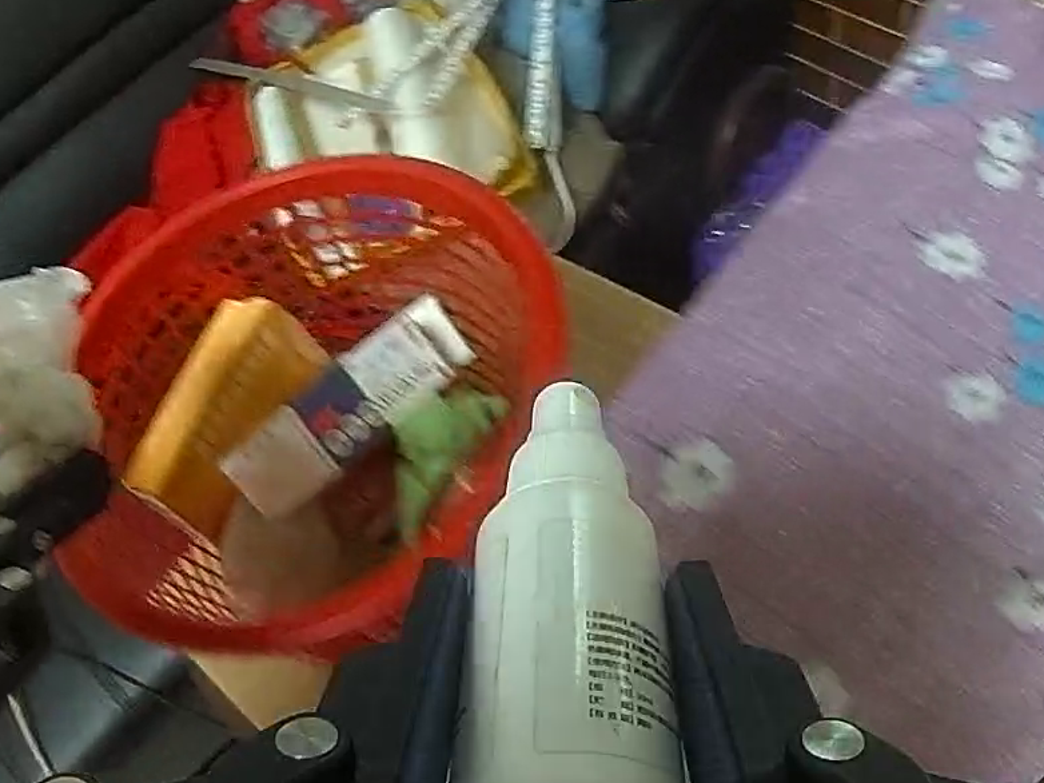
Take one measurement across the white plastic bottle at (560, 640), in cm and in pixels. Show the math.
Real size ≈ 2.6 cm
Endpoints: (468, 630), (669, 652)
Size in the image = √((669 - 468)² + (652 - 630)²) = 202 px
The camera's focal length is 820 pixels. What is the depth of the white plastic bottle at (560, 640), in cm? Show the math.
Depth = focal length × real size / size in the image = 820 × 2.6 / 202 = 10.6 cm
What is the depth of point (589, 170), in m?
0.783
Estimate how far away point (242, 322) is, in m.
0.339
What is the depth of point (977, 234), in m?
0.294
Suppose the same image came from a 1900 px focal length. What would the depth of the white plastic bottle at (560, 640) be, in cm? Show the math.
Depth = focal length × real size / size in the image = 1900 × 2.6 / 202 = 24.5 cm
